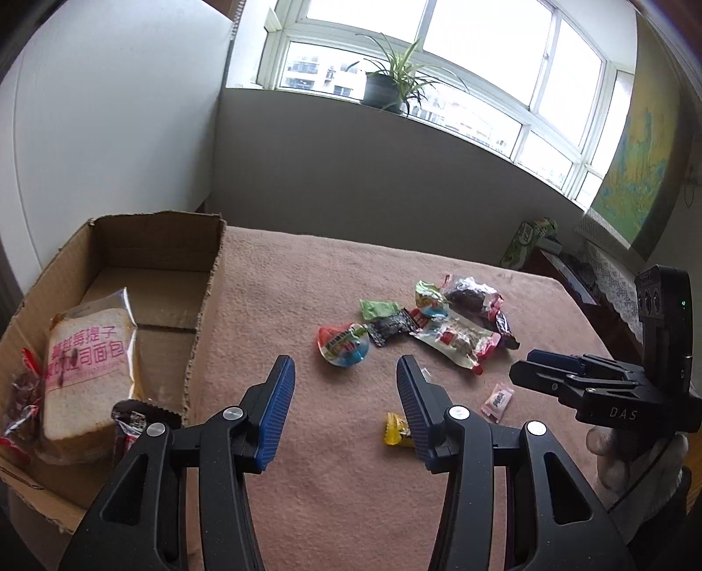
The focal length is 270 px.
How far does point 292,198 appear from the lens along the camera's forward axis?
2.489ft

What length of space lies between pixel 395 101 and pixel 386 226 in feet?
1.375

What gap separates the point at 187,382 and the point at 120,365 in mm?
60

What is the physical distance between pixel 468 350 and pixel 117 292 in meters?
0.316

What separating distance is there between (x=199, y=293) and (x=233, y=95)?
62.9cm

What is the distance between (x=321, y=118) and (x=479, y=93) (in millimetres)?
1241

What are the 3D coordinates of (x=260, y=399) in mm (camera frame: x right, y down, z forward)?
(-29, 37, 85)

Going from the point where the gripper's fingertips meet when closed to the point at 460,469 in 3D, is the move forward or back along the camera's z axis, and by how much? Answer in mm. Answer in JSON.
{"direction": "back", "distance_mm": 78}

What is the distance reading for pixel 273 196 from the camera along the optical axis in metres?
0.746

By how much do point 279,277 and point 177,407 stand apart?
16.8 centimetres

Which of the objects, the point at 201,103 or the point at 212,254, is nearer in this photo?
the point at 212,254

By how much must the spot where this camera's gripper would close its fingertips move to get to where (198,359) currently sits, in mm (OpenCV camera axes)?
(-83, 4, 3)

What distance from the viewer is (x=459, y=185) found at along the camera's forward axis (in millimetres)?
782

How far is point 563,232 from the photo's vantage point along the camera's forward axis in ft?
3.075

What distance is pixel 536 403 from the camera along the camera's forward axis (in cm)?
22.1

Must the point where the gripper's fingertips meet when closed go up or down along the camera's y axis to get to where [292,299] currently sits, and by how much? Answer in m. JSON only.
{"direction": "up", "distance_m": 0.028}

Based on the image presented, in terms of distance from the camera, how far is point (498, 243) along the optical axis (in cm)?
95.1

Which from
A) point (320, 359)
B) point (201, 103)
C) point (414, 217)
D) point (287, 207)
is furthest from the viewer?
point (414, 217)

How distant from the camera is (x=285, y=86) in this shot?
110.8cm

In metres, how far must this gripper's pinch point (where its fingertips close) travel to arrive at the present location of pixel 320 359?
0.091

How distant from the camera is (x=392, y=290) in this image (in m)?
0.309

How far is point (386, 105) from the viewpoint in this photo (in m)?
0.680

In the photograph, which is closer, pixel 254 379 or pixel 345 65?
pixel 254 379

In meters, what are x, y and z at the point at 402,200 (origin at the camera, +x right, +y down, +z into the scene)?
(0.176, -0.287, 0.802)

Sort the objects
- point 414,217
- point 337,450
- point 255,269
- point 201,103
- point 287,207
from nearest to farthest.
point 337,450
point 255,269
point 201,103
point 287,207
point 414,217

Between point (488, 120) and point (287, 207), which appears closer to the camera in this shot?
point (287, 207)

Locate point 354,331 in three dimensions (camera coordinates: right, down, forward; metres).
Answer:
(0.007, 0.033, 0.224)
